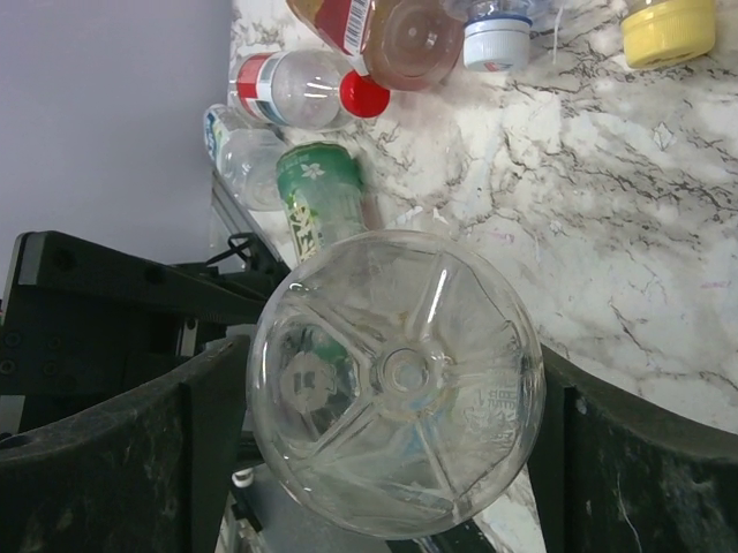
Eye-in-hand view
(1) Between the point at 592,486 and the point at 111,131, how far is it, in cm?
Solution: 76.7
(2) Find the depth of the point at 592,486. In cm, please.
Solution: 8.1
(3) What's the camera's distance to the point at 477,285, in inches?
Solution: 4.4
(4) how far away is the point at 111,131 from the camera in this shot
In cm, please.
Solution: 70.1
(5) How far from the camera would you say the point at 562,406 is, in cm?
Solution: 9.5
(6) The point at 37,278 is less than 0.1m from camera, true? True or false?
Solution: False.
